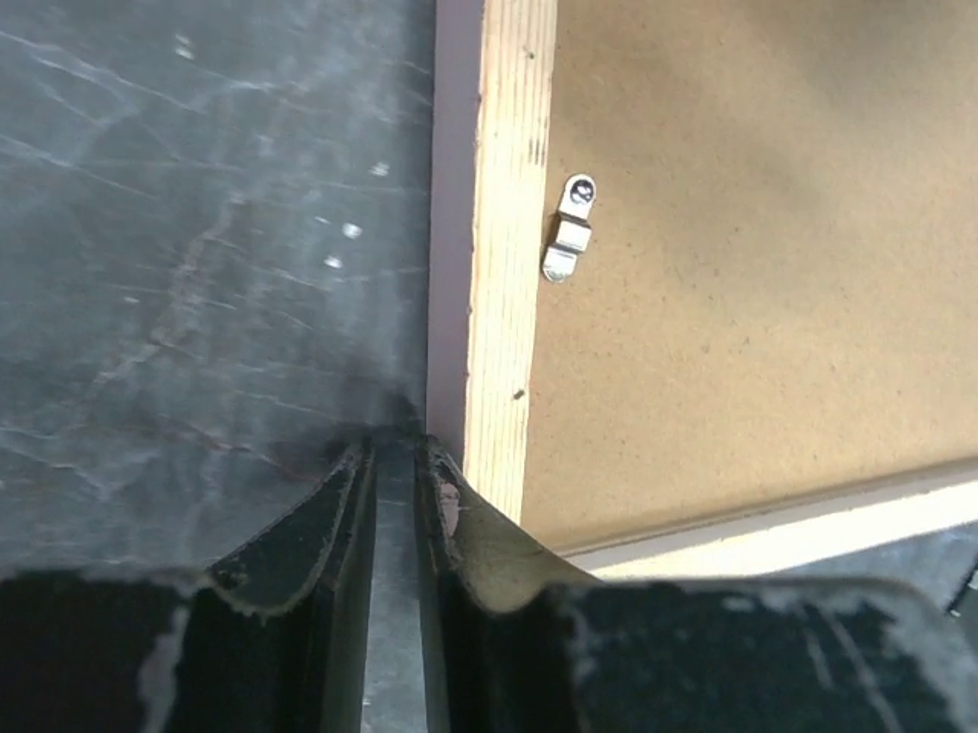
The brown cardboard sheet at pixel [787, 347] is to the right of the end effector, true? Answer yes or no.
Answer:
yes
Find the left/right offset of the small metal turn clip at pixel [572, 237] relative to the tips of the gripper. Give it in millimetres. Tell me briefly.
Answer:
About 40 millimeters right, I think.
